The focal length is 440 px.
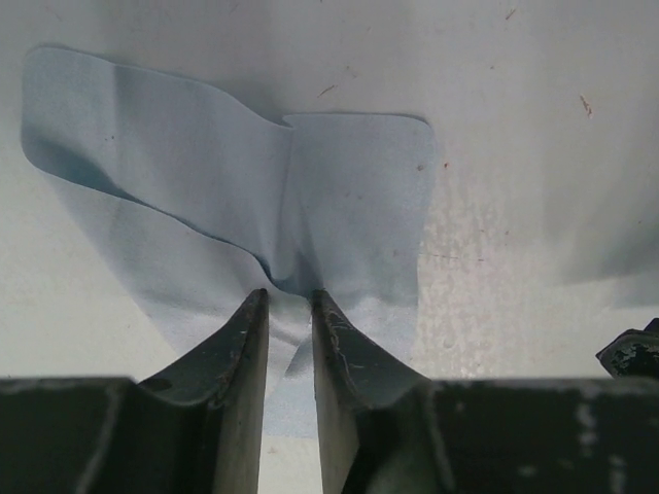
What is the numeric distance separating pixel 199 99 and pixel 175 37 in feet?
0.054

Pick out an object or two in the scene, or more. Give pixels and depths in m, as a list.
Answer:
- grey-blue cloth (196,174): 0.130 m

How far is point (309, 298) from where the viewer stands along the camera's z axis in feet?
0.497

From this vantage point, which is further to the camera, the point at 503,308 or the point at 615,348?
the point at 503,308

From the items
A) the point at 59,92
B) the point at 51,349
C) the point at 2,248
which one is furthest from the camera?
the point at 51,349

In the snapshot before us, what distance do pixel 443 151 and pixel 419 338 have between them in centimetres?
6.8

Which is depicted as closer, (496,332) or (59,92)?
(59,92)

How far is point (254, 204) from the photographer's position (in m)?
0.135

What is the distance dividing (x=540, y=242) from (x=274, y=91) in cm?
9.4

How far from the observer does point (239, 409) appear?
66 mm

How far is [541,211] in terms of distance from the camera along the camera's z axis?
140mm

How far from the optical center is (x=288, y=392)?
17.3cm

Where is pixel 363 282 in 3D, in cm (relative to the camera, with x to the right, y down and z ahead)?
(1.1, 1.2, 15.0)

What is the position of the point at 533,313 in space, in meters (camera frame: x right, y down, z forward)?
(0.070, 0.023, 0.158)

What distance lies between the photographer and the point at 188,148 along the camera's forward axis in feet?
0.415

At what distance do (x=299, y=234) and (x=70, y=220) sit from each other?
74mm

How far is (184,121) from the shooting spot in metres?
0.123

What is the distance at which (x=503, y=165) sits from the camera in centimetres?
13.2
